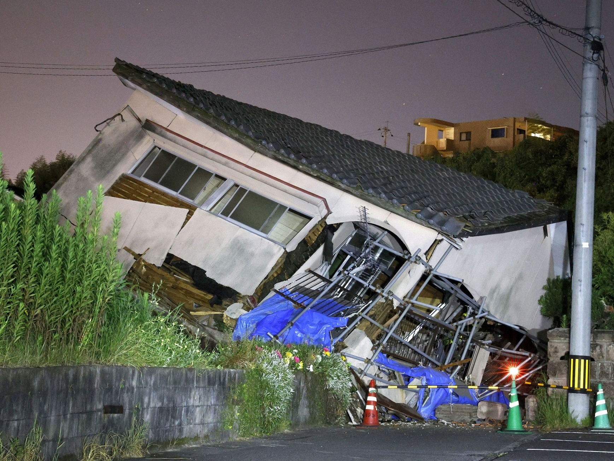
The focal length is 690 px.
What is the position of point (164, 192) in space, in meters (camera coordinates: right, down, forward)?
(-3.51, -0.92, 16.88)

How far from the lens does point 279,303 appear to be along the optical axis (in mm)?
15539

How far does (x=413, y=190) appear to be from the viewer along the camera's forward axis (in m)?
16.9

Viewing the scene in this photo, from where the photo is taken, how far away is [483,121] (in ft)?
215

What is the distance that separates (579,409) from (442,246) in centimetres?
452

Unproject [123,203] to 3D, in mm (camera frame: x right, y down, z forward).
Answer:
(-4502, -659, 16828)

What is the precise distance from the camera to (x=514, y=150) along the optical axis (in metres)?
43.4

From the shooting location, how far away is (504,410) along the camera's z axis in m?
15.6

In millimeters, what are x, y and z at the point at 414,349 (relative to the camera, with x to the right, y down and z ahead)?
(2504, 2768, 16031)

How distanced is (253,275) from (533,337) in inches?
315

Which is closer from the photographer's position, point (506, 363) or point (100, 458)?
point (100, 458)

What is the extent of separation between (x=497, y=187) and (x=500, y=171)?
78.1 feet

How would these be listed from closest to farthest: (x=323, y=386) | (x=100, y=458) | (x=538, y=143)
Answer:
(x=100, y=458) < (x=323, y=386) < (x=538, y=143)

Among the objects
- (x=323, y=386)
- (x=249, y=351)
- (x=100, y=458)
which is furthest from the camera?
(x=323, y=386)

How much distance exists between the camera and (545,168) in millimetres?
38094

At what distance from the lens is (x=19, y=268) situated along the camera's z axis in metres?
6.41

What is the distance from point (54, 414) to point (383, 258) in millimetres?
11882

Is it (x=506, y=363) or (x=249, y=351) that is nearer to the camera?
(x=249, y=351)

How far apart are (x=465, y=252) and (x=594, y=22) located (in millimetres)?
5564

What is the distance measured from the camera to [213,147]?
16.3 m

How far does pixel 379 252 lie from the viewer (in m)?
16.7

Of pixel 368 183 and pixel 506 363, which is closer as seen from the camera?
pixel 368 183

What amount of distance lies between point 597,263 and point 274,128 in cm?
886
